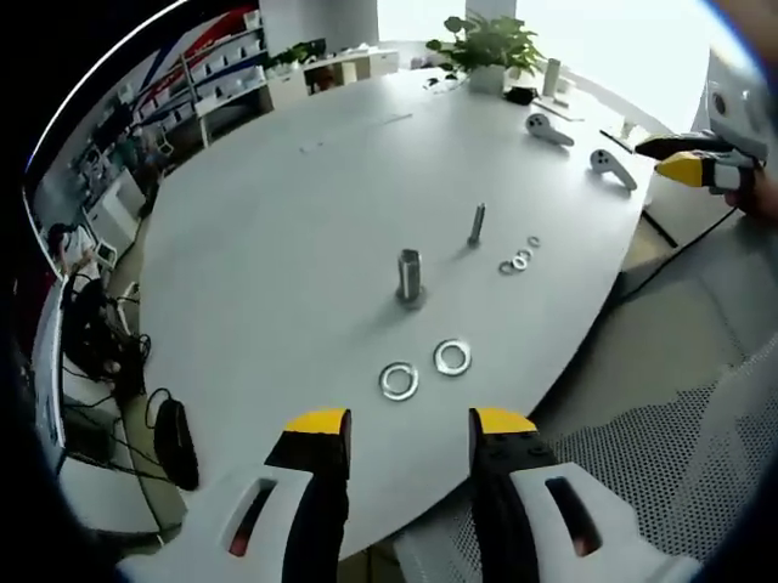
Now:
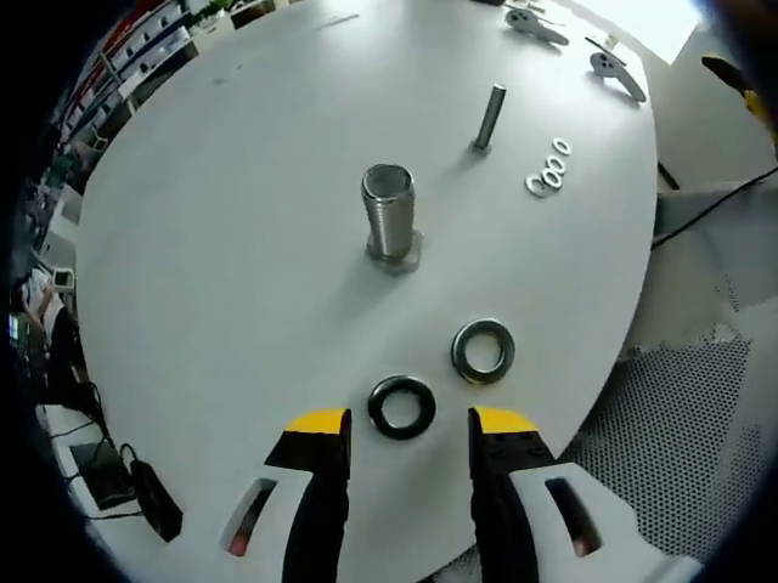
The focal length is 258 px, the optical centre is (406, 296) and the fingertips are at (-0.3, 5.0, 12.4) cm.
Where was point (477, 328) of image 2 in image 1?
[450, 345]
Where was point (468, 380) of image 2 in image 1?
[442, 375]
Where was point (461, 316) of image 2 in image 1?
[442, 338]
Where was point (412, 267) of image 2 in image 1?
[419, 307]
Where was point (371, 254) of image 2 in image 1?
[397, 295]
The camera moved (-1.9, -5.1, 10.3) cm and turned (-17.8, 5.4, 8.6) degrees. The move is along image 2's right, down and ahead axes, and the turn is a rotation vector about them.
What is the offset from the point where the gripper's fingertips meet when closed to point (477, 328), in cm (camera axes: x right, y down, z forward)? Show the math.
In image 1: (450, 345)
Lens distortion: small
With the camera's turn undone = (450, 345) rotated by (17.8, -5.4, -8.6) degrees = (426, 259)
Shift in y = 259 − 328 = -69 px
Pixels from centre = 259 − 296 = -37 px
Depth = (focal length × move down − pixels from centre × move ahead) / shift = (258 × (-5.1) − (-37) × 10.3) / (-69) = (-1315.8 − (-381.1)) / (-69) = -934.7 / (-69) = 13.5 cm
Right of the camera = (x − centre x) × depth / focal length = (477 − 406) × 13.5 / 258 = 3.7 cm
Down from the camera = (y − centre y) × depth / focal length = (328 − 296) × 13.5 / 258 = 1.7 cm
Offset = (right, down, depth) − fingertips = (3.7, 1.7, 13.5) − (-0.3, 5.0, 12.4) = (4.0, -3.3, 1.1) cm
Between the fingers? no
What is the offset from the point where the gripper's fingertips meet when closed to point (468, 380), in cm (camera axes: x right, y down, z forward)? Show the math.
In image 1: (442, 375)
Lens distortion: small
With the camera's turn undone = (442, 375) rotated by (17.8, -5.4, -8.6) degrees = (421, 288)
Shift in y = 288 − 380 = -92 px
Pixels from centre = 288 − 296 = -8 px
Depth = (focal length × move down − pixels from centre × move ahead) / shift = (258 × (-5.1) − (-8) × 10.3) / (-92) = (-1315.8 − (-82.4)) / (-92) = -1233.4 / (-92) = 13.4 cm
Right of the camera ≈ 3.4 cm
Down from the camera ≈ 4.7 cm
Offset = (right, down, depth) − fingertips = (3.4, 4.7, 13.4) − (-0.3, 5.0, 12.4) = (3.7, -0.3, 1.0) cm
Between the fingers? maybe
